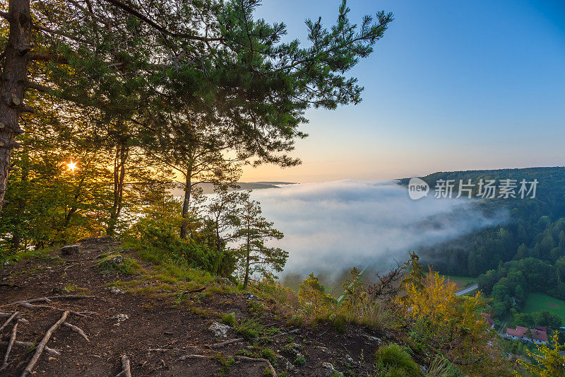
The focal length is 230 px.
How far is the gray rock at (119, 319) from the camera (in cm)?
430.1
